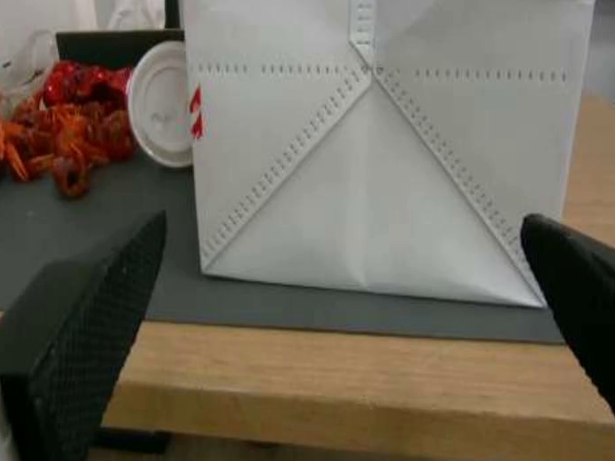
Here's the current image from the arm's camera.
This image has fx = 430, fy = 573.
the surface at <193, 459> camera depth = 43 inches.
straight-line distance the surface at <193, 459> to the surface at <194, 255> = 37 inches.
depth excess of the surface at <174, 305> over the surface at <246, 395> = 2 inches.
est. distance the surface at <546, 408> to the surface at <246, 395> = 4 inches.
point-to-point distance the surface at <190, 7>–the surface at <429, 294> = 6 inches.
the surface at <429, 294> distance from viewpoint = 9 inches.
